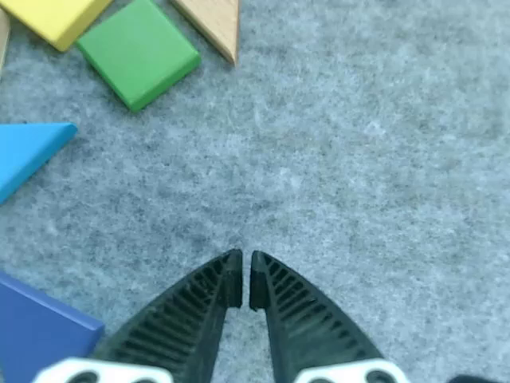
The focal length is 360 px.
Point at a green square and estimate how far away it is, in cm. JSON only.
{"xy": [137, 49], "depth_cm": 14.0}
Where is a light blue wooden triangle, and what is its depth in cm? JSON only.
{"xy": [27, 144], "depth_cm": 13.0}
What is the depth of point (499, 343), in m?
0.139
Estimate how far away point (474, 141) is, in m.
0.150
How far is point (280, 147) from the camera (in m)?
0.146
